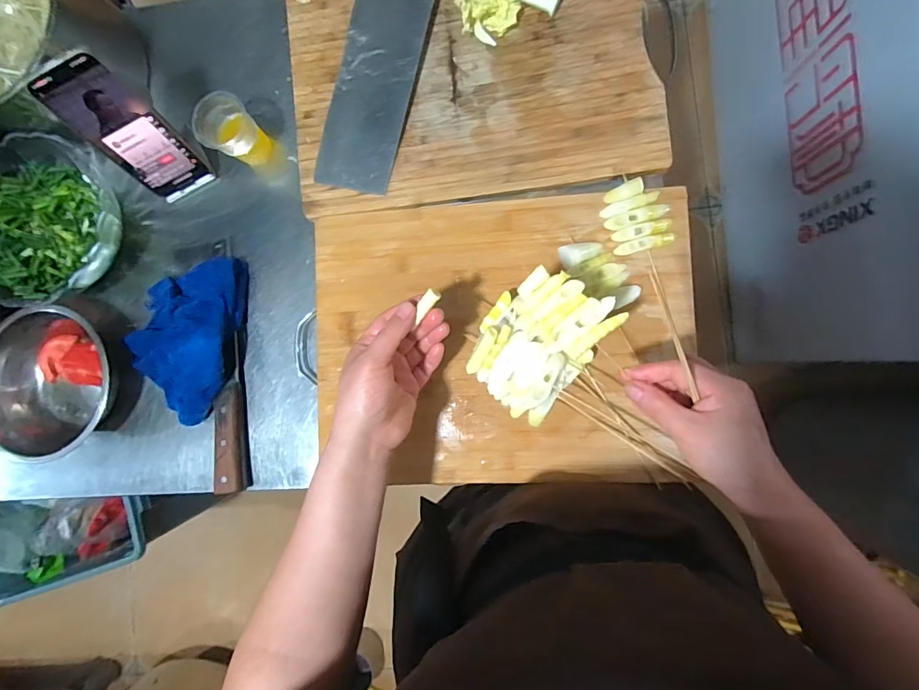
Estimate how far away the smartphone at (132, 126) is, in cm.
48.0
